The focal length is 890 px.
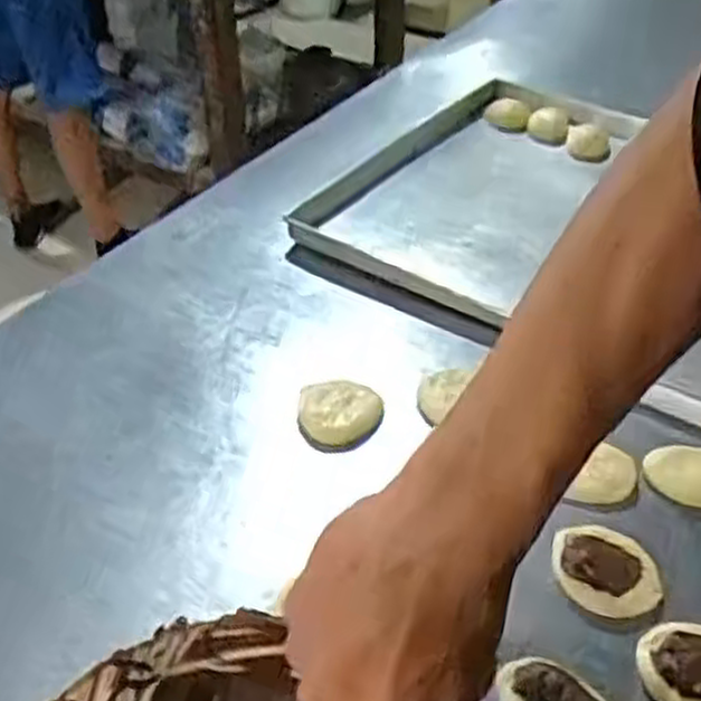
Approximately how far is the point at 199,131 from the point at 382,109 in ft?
4.00

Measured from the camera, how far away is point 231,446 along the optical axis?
0.76m

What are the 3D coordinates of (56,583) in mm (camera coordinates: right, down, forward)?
(-220, 174, 657)

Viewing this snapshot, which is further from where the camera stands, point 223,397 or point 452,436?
point 223,397

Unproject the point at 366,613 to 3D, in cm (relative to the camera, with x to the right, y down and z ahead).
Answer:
(0.6, 9.8, 32.8)

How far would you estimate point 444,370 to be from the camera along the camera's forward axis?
0.81 m

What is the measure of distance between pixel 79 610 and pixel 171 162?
1.91 meters

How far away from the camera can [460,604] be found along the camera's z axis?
1.075 ft

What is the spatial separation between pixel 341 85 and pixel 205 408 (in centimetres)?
196.4

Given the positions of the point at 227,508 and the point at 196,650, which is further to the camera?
the point at 227,508

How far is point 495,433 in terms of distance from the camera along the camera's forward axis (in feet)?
1.08

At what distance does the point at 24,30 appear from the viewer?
2230 millimetres

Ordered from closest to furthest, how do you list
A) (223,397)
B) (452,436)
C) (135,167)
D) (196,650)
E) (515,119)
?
(452,436), (196,650), (223,397), (515,119), (135,167)

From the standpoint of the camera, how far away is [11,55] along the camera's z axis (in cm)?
228.8

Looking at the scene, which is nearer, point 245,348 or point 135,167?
point 245,348

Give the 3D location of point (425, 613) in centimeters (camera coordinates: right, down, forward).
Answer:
(2.8, 9.7, 32.4)

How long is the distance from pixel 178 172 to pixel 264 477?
6.091ft

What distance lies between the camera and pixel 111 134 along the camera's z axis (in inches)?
98.10

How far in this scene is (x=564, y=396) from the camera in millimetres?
328

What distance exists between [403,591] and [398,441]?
42.3 cm

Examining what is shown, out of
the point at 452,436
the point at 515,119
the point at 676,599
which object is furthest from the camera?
the point at 515,119

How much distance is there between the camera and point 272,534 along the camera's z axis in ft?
2.25

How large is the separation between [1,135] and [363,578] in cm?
235.7
